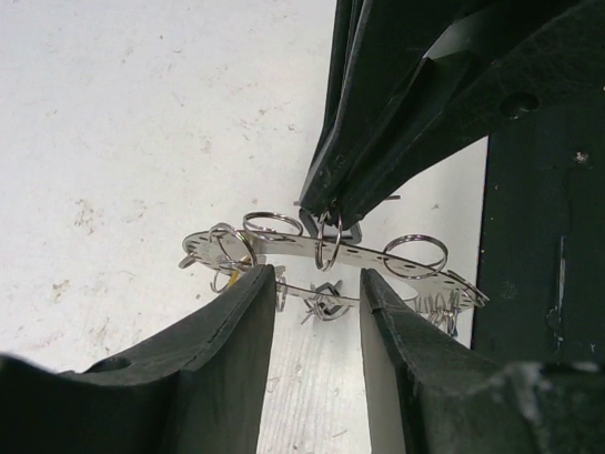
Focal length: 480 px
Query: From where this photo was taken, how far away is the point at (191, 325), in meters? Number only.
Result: 0.097
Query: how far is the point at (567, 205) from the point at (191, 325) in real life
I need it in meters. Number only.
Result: 0.368
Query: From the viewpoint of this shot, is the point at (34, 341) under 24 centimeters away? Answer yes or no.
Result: no
